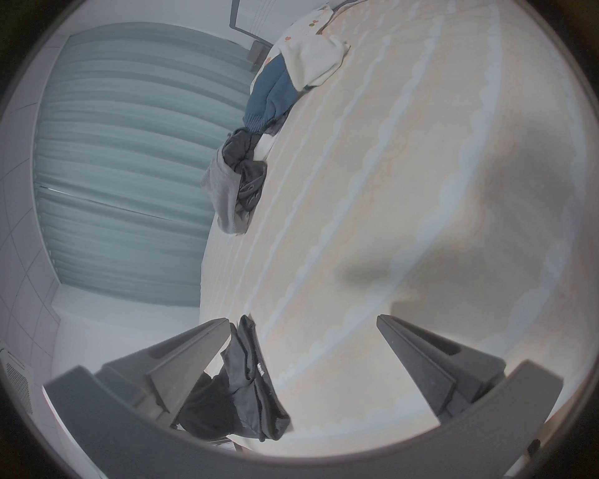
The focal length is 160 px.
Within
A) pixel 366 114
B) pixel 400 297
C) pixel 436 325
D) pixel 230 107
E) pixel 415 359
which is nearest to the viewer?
pixel 415 359

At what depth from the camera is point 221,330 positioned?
0.258ft

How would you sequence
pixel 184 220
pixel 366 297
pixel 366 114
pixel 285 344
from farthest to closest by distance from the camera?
pixel 184 220 > pixel 285 344 > pixel 366 114 > pixel 366 297

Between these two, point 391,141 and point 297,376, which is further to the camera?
point 297,376

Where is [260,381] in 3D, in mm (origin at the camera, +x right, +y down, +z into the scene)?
(-60, 221, 199)

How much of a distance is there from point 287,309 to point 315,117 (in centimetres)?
29.0

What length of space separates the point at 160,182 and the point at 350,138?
170.4 centimetres

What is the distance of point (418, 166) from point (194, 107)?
1.605 meters

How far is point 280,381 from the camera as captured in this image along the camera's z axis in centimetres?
17.2

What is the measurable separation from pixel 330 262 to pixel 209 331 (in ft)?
0.373

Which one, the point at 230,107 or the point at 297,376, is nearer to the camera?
the point at 297,376

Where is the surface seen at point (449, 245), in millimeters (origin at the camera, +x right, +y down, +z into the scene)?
(88, 3, 74)

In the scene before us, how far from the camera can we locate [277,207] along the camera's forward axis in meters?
0.265

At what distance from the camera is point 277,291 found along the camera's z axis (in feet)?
0.712

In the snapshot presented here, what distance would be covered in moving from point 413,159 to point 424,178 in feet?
0.064

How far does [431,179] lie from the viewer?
0.087 metres

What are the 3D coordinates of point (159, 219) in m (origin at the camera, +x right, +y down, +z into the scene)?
(-1.416, -0.215, 1.318)

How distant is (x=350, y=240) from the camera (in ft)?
0.448

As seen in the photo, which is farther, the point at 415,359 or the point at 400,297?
the point at 400,297

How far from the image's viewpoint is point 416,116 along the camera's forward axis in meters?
0.095

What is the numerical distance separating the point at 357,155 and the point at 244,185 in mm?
265

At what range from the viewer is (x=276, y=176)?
0.296 metres

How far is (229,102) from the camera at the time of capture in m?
1.016
